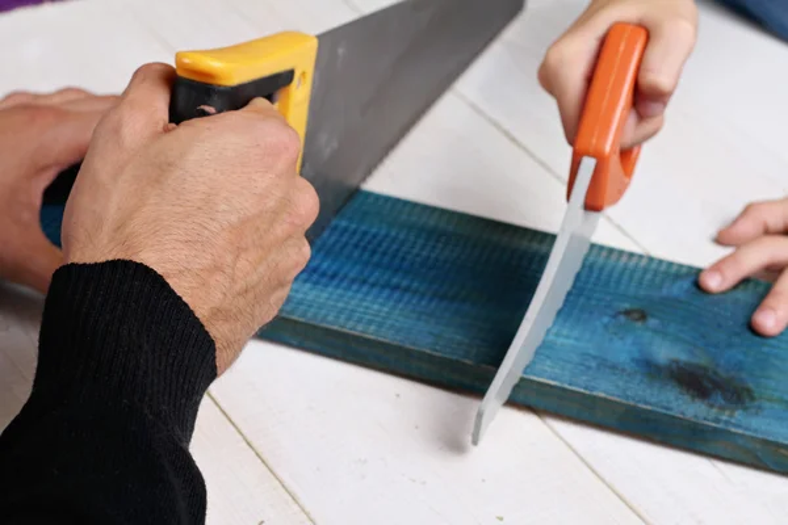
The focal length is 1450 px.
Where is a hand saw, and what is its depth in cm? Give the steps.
Position in the image: (586, 201)
Edges: (476, 441), (641, 28)
Apparent span = sqrt((641 - 476)^2 + (441 - 28)^2) = 445 px
Real span ≈ 23.3 cm
Depth = focal length * real span / apparent span = 1450 * 23.3 / 445 = 75.9 cm
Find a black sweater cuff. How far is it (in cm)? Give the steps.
Position in the image: (124, 344)
Edges: (46, 301), (205, 391)
Apparent span = sqrt((205 - 46)^2 + (391 - 301)^2) = 183 px
Real span ≈ 7.7 cm
Depth = focal length * real span / apparent span = 1450 * 7.7 / 183 = 61.0 cm
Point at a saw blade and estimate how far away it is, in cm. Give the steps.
Position in the image: (545, 297)
Edges: (477, 444), (595, 160)
Apparent span = sqrt((595 - 477)^2 + (444 - 160)^2) = 308 px
Real span ≈ 16.4 cm
Depth = focal length * real span / apparent span = 1450 * 16.4 / 308 = 77.2 cm
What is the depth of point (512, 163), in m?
1.03
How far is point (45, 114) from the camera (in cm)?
84.5
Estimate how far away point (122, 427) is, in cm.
59.8
